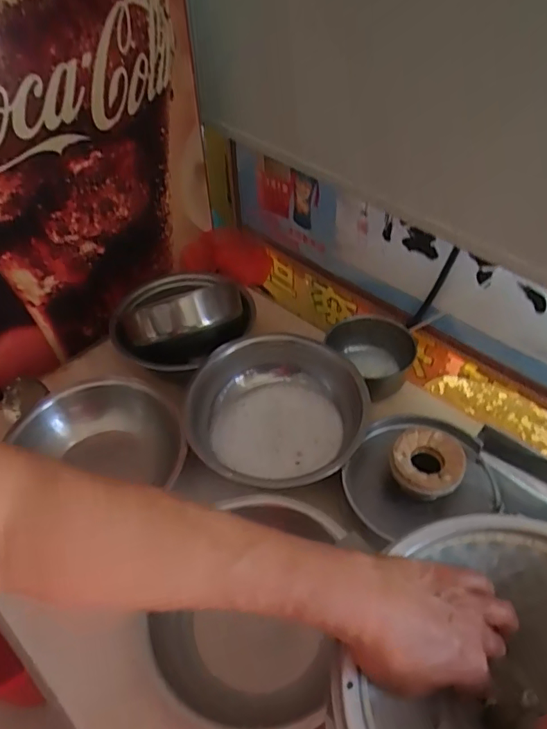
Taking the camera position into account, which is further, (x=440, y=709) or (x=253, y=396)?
(x=253, y=396)

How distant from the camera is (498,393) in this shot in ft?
3.30

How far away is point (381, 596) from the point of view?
0.32 meters

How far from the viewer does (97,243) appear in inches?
42.25

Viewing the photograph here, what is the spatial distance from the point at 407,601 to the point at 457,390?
2.669ft

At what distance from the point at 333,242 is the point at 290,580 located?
92.4cm

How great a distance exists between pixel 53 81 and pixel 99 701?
3.049 feet

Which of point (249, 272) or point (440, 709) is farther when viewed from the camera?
point (249, 272)

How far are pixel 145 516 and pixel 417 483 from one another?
56.0 cm

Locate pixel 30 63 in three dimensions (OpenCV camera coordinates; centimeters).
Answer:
(-38.5, -47.6, 84.5)

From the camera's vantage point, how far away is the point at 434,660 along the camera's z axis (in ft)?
1.04

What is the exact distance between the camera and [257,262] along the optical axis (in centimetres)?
130.3

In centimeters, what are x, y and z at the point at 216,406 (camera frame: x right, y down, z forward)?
(-10.3, 7.7, 95.1)

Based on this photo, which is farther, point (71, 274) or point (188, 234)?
point (188, 234)

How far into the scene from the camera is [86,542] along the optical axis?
0.879 feet

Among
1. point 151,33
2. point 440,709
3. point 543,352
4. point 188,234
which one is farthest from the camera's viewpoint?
point 188,234

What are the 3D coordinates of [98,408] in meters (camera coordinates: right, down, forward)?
(-0.326, 0.082, 0.977)

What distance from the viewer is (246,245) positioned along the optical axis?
1271mm

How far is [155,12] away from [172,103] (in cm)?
15.5

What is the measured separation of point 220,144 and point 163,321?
1.629ft

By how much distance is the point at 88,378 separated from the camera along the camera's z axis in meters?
0.98

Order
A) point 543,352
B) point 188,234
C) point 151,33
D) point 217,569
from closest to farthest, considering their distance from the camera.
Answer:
1. point 217,569
2. point 543,352
3. point 151,33
4. point 188,234

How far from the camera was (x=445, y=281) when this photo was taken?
37.20 inches
